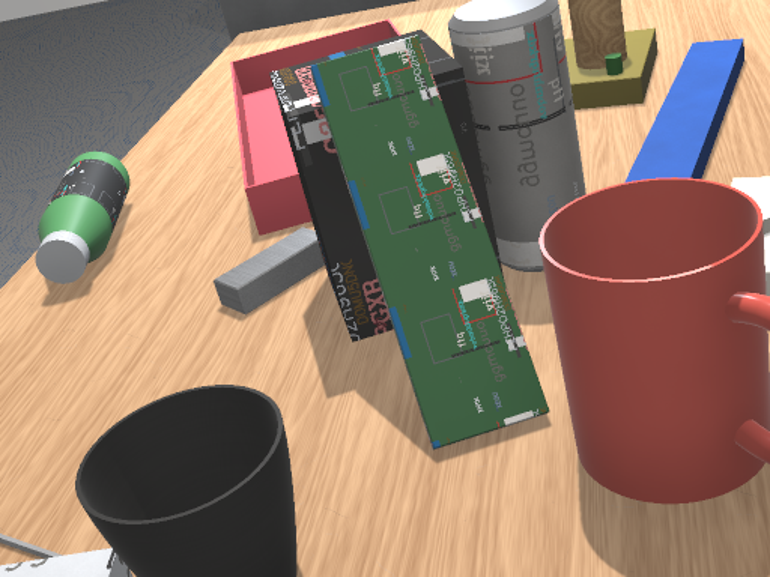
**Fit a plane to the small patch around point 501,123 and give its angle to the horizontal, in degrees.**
approximately 90°

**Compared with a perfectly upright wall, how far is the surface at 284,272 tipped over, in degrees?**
approximately 1°

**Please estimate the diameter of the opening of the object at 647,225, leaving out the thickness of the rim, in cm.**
approximately 7 cm

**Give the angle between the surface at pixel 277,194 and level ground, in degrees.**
approximately 90°

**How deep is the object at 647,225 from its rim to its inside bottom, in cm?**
approximately 9 cm

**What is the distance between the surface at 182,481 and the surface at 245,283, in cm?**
approximately 18 cm

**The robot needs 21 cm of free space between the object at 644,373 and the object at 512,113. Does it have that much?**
no

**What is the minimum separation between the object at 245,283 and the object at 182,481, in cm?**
approximately 17 cm

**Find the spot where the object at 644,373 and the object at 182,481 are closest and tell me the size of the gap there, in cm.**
approximately 10 cm

